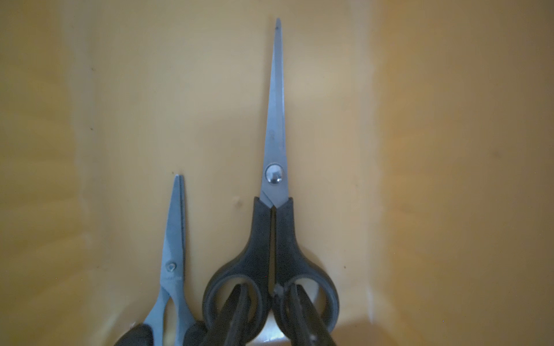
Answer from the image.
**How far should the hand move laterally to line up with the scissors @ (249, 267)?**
1.1 cm to the left

